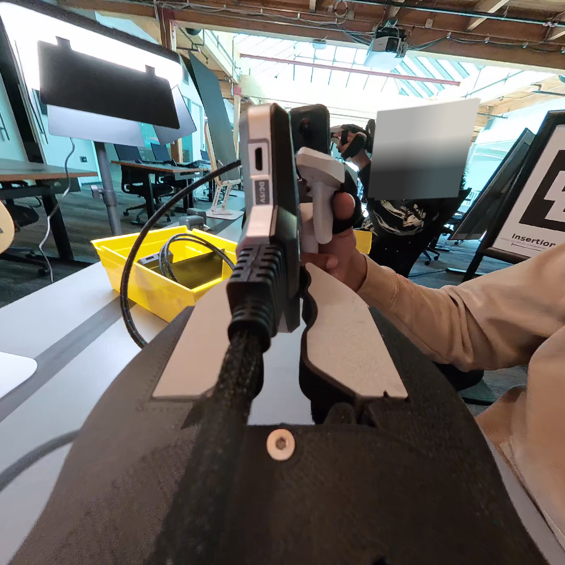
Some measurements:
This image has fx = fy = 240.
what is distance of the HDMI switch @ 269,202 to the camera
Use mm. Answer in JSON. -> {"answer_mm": 89}
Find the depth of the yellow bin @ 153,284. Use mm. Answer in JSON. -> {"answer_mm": 384}
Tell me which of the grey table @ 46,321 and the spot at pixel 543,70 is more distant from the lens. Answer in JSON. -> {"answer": "spot at pixel 543,70"}
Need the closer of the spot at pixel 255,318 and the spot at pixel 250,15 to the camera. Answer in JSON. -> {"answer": "spot at pixel 255,318"}
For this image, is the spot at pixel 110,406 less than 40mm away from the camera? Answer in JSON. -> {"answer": false}
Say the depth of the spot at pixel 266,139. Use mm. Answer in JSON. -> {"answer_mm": 86}
